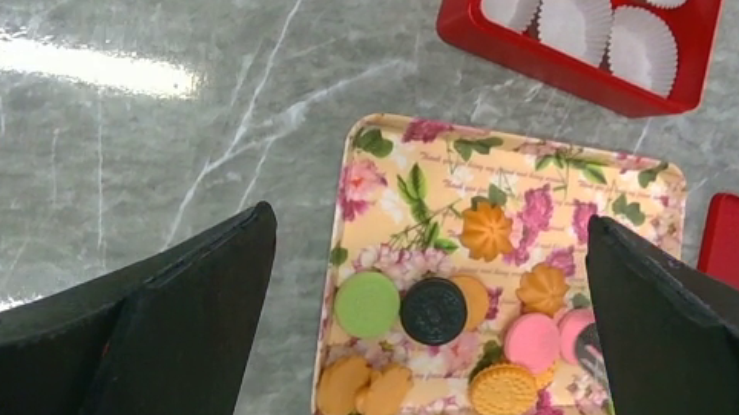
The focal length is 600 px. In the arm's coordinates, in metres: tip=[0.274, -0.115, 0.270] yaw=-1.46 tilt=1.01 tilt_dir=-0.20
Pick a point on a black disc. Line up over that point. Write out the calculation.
Black disc: at (436, 311)
Spot straight below the gripper: (267, 198)
Gap right in the image: about 0.109 m
Gap up in the image: about -0.073 m
Image right, in the arm's axes = (cos(yaw), sin(yaw)) = (cos(-1.46), sin(-1.46)) = (0.111, -0.994)
Image up, in the arm's axes = (-sin(yaw), cos(yaw)) = (0.994, 0.111)
Move = gap right * image right + gap up * image up = 0.109 * (0.111, -0.994) + (-0.073) * (0.994, 0.111) = (-0.060, -0.116) m
Target = tip + move = (0.274, -0.115) + (-0.060, -0.116) = (0.214, -0.231) m
Length of the move = sqrt((-0.060)^2 + (-0.116)^2) = 0.131 m
Already lined up (within 0.02 m)? 0.131 >= 0.02, so no
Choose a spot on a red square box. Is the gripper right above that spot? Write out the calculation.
Red square box: at (469, 13)
Spot straight below the gripper: (267, 198)
Gap right in the image: about 0.112 m
Gap up in the image: about 0.120 m
Image right, in the arm's axes = (cos(yaw), sin(yaw)) = (cos(-1.46), sin(-1.46)) = (0.111, -0.994)
Image up, in the arm's axes = (-sin(yaw), cos(yaw)) = (0.994, 0.111)
Move = gap right * image right + gap up * image up = 0.112 * (0.111, -0.994) + 0.120 * (0.994, 0.111) = (0.132, -0.098) m
Target = tip + move = (0.274, -0.115) + (0.132, -0.098) = (0.406, -0.213) m
Length of the move = sqrt(0.132^2 + (-0.098)^2) = 0.164 m
Lined up (within 0.02 m)? 0.164 >= 0.02, so no
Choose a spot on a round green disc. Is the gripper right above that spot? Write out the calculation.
Round green disc: at (367, 305)
Spot straight below the gripper: (267, 198)
Gap right in the image: about 0.065 m
Gap up in the image: about -0.070 m
Image right, in the arm's axes = (cos(yaw), sin(yaw)) = (cos(-1.46), sin(-1.46)) = (0.111, -0.994)
Image up, in the arm's axes = (-sin(yaw), cos(yaw)) = (0.994, 0.111)
Move = gap right * image right + gap up * image up = 0.065 * (0.111, -0.994) + (-0.070) * (0.994, 0.111) = (-0.062, -0.072) m
Target = tip + move = (0.274, -0.115) + (-0.062, -0.072) = (0.212, -0.187) m
Length of the move = sqrt((-0.062)^2 + (-0.072)^2) = 0.095 m
Lined up (within 0.02 m)? 0.095 >= 0.02, so no
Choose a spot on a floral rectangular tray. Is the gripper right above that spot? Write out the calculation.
Floral rectangular tray: at (426, 167)
Spot straight below the gripper: (267, 198)
Gap right in the image: about 0.107 m
Gap up in the image: about 0.023 m
Image right, in the arm's axes = (cos(yaw), sin(yaw)) = (cos(-1.46), sin(-1.46)) = (0.111, -0.994)
Image up, in the arm's axes = (-sin(yaw), cos(yaw)) = (0.994, 0.111)
Move = gap right * image right + gap up * image up = 0.107 * (0.111, -0.994) + 0.023 * (0.994, 0.111) = (0.035, -0.104) m
Target = tip + move = (0.274, -0.115) + (0.035, -0.104) = (0.309, -0.219) m
Length of the move = sqrt(0.035^2 + (-0.104)^2) = 0.110 m
Lined up (within 0.02 m)? 0.110 >= 0.02, so no
